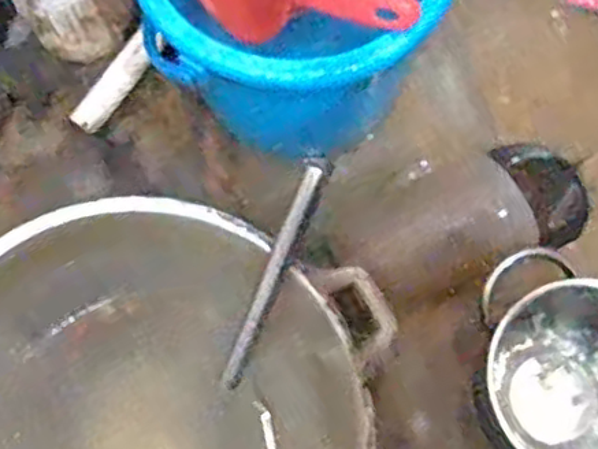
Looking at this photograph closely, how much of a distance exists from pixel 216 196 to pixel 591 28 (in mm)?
455

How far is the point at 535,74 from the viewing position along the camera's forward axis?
2.873 ft

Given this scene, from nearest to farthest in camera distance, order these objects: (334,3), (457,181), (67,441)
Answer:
(334,3)
(67,441)
(457,181)

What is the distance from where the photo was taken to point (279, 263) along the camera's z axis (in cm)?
70.9

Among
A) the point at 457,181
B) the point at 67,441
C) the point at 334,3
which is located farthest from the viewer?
the point at 457,181

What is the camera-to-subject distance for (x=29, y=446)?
0.70 metres

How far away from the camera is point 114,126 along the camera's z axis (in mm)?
866

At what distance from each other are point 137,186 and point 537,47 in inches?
18.18

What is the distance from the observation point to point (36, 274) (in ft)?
2.41

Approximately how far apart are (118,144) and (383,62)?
331mm

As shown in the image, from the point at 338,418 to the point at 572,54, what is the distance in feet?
1.56

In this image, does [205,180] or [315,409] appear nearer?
[315,409]

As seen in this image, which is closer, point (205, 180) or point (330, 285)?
point (330, 285)

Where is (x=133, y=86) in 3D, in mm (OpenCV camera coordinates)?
(-175, -145, 860)

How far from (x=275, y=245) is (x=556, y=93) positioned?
1.230 ft

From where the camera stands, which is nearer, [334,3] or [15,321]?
[334,3]

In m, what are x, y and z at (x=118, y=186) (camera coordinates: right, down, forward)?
(-0.190, -0.040, 0.859)

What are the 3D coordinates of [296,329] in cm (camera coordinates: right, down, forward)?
(-0.2, 9.3, 72.0)

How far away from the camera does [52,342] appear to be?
73.2 cm

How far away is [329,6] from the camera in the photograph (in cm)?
64.7

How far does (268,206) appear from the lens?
87.0 cm

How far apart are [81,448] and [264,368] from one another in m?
0.17

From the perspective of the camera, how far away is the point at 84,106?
2.810ft
